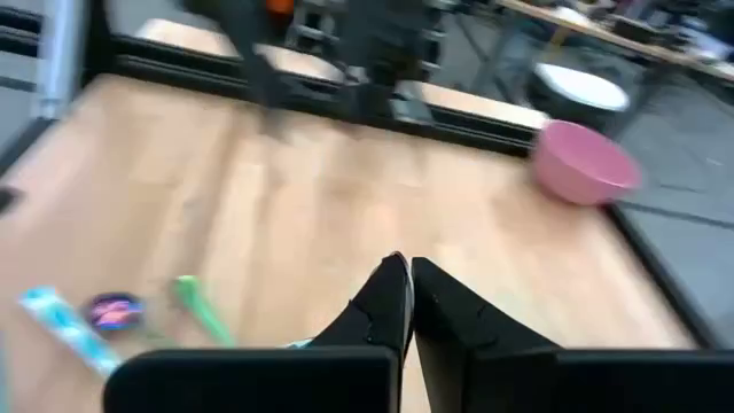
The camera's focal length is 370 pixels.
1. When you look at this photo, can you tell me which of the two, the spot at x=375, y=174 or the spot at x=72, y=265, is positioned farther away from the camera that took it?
spot at x=375, y=174
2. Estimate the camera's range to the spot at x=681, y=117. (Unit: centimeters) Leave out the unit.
375.2
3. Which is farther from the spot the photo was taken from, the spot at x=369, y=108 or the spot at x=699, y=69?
spot at x=699, y=69
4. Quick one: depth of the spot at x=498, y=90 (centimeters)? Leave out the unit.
264.0
